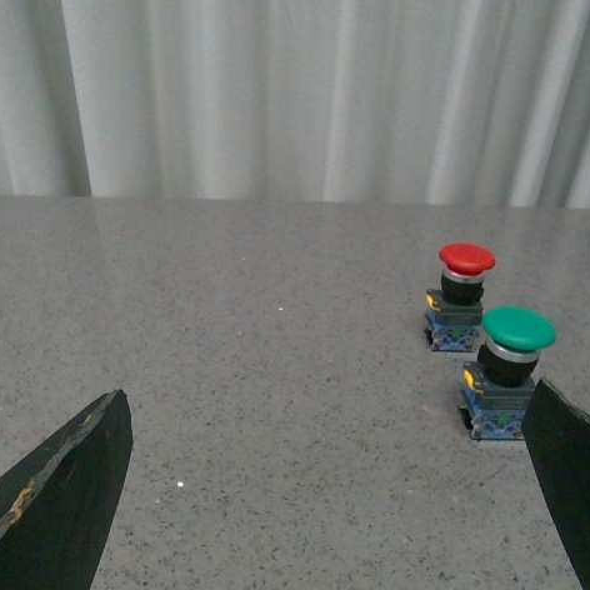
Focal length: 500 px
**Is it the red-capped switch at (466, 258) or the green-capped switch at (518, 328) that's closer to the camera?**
the green-capped switch

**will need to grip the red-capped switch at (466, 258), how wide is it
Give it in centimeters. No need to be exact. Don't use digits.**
four centimetres

